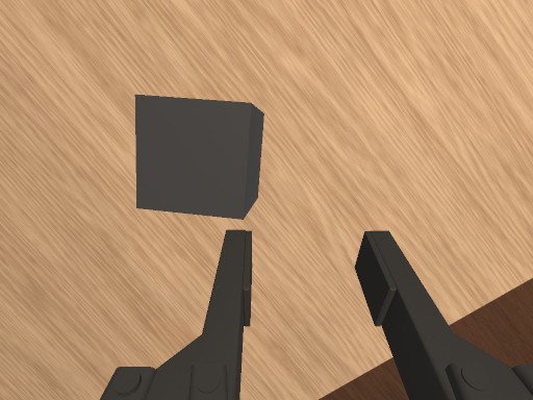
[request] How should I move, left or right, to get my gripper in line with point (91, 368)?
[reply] Left, as far as I can tell.
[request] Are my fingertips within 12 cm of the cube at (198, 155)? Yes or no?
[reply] yes
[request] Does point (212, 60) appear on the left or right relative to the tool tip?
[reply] left
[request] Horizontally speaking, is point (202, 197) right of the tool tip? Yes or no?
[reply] no
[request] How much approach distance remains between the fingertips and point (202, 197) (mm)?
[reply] It's 30 mm.
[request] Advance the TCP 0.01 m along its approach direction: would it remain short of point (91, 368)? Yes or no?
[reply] yes
